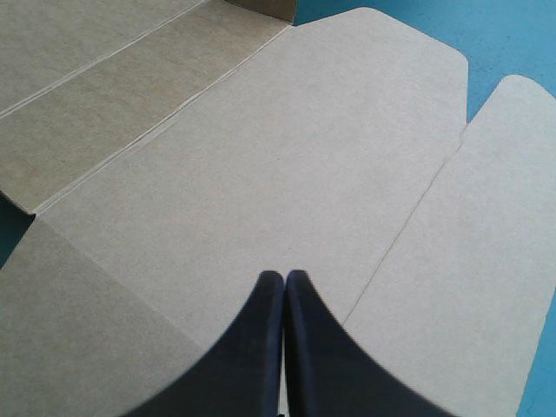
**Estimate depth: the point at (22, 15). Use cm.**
39.4 cm

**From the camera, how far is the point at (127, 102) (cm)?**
33.9 cm

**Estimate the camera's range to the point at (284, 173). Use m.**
0.312 m

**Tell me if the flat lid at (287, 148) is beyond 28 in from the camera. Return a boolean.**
False

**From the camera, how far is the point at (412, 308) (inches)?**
10.2 in

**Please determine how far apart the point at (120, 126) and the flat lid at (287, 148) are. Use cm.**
12.6 cm

